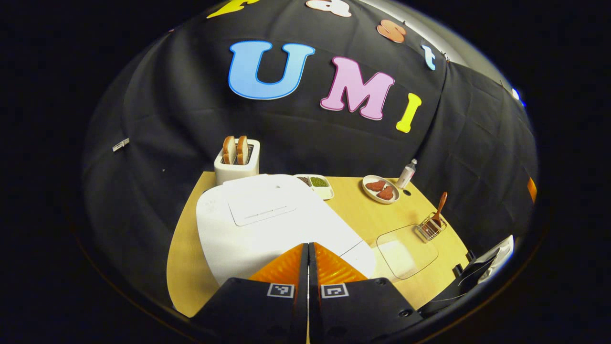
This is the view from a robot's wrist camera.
The small bottle seen at (407, 172) — depth?
70.5 cm
Which has the larger distance to the camera, the white rice cooker seen at (267, 220) or the toaster seen at (237, 162)?
The toaster
Which is nearest the camera out of the plate seen at (381, 188) and the wooden table seen at (362, 215)?
The wooden table
